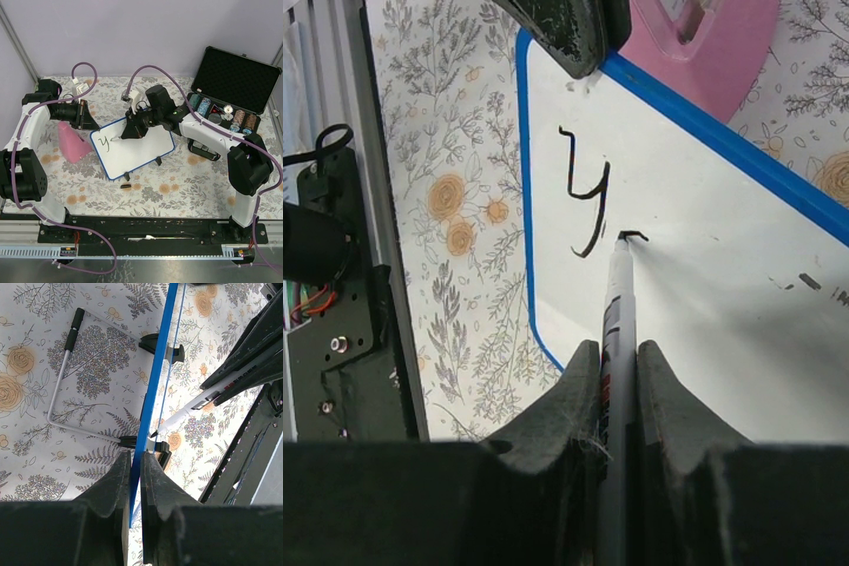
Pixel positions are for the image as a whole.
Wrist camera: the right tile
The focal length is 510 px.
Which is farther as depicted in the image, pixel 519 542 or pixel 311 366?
pixel 311 366

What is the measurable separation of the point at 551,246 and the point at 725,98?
6.17 inches

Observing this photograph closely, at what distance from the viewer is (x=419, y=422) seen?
0.414 meters

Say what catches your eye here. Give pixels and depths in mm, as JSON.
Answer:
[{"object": "marker", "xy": [622, 294], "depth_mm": 158}]

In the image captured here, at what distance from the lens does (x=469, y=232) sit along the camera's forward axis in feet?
1.357

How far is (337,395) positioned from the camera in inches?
17.61

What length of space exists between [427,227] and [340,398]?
0.161m

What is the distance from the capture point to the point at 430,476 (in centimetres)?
3.3

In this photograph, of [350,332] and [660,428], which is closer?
[660,428]

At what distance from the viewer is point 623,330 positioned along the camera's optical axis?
14.5cm

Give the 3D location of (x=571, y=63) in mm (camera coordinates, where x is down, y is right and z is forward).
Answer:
(-65, 2, 153)

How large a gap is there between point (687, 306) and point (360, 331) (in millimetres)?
336

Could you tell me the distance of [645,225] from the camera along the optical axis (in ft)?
0.574

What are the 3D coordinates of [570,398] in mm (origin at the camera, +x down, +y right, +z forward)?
(22, 1, 98)

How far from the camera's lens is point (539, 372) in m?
0.359

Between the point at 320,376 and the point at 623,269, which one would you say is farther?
the point at 320,376

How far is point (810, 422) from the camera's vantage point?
0.521ft

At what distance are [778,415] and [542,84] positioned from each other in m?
0.144
